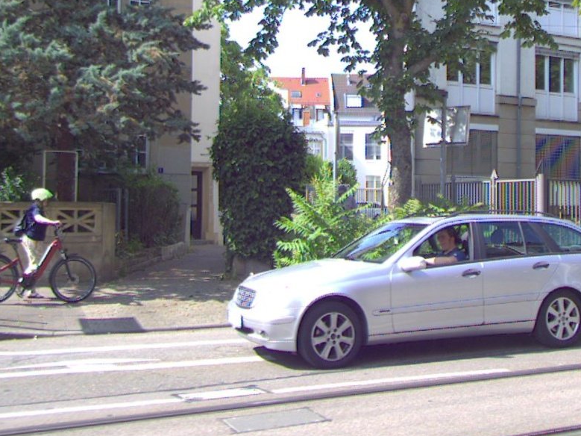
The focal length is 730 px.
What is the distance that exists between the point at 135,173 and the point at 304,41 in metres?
7.50

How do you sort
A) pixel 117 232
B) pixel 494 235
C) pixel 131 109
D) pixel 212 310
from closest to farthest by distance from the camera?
pixel 494 235, pixel 212 310, pixel 131 109, pixel 117 232

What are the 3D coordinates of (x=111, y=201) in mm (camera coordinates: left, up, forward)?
(4113, 381, 17089)

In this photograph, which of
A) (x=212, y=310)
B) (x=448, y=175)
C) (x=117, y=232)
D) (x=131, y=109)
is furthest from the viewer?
(x=448, y=175)

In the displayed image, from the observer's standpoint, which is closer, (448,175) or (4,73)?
(4,73)

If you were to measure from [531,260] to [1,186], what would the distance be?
9697mm

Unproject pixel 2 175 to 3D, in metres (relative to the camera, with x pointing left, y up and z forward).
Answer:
(6.29, 0.90, 16.27)

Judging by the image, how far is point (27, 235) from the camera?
11.6m

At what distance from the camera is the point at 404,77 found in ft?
40.2

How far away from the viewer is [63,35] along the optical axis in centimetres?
1280

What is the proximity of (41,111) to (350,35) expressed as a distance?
6.04 meters

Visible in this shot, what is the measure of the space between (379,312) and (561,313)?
2233 mm

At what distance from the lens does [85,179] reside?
63.7 ft

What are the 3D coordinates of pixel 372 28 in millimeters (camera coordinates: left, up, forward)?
(-1411, 3105, 12365)

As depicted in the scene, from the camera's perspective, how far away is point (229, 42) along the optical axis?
1714 inches

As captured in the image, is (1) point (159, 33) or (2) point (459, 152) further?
(2) point (459, 152)

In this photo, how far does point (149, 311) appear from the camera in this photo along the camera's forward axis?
10.8 m

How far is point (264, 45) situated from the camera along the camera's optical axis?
43.3ft

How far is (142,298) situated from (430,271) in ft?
19.0

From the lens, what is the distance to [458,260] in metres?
7.57

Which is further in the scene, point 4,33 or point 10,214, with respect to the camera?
point 10,214

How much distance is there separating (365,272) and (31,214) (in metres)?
6.20

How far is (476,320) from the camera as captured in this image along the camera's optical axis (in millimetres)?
7647
